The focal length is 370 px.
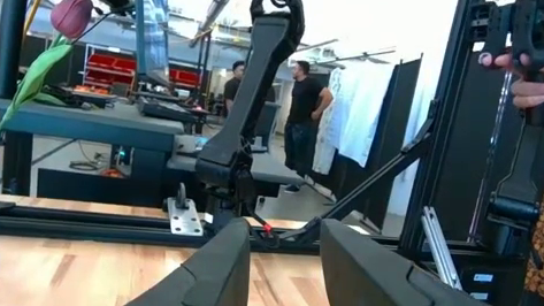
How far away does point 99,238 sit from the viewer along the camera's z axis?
0.526m

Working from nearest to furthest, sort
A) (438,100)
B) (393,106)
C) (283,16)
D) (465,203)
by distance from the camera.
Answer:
(283,16) → (438,100) → (465,203) → (393,106)

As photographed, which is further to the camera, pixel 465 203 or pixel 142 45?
pixel 465 203

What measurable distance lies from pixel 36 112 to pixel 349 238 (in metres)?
0.885

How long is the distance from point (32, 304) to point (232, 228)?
14.64 inches

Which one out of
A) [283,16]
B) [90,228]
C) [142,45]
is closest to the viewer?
[90,228]

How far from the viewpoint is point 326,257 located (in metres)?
0.099

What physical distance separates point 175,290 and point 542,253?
8.442 ft

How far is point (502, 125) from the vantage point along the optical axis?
8.220 feet

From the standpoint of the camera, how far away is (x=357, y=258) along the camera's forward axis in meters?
0.080

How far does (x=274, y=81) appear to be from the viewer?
2.059 ft

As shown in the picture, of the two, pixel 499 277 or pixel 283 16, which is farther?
pixel 499 277

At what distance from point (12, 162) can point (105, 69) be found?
468.6 centimetres

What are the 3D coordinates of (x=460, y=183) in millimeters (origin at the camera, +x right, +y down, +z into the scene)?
(1372, 225, 2771)

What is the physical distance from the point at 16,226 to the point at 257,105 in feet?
1.280

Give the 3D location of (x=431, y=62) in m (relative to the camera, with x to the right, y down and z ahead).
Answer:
(1.468, -0.829, 3.538)

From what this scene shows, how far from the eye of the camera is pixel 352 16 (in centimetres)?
477.7

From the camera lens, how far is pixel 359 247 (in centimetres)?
8.5

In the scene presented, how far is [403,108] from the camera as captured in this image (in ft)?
12.005

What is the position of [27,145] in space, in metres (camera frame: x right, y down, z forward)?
(-1.276, -0.039, 1.865)

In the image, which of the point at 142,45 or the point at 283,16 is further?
the point at 142,45

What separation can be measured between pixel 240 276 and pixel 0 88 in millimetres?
986

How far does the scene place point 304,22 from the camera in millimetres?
619
